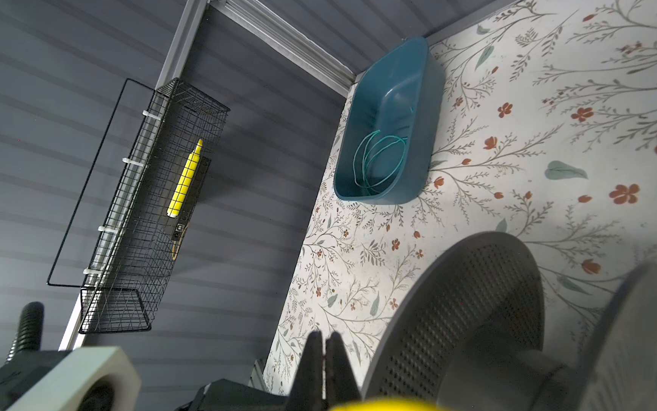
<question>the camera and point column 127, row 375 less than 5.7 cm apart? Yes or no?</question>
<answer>no</answer>
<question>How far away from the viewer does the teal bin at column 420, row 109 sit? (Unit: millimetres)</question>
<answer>340</answer>
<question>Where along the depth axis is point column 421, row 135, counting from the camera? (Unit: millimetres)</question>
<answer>349</answer>
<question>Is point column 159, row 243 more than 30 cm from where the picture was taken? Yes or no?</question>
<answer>yes</answer>
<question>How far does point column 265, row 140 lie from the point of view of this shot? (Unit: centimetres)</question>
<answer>61.4</answer>
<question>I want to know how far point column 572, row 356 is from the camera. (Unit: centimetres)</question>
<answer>20.8</answer>
